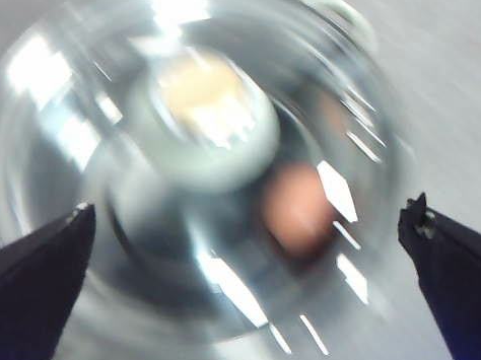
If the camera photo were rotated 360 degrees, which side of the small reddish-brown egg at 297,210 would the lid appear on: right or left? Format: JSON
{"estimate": "left"}
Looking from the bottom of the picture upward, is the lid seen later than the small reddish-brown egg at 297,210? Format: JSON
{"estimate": "yes"}
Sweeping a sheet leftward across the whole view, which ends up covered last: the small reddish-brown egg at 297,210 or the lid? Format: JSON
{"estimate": "the lid"}
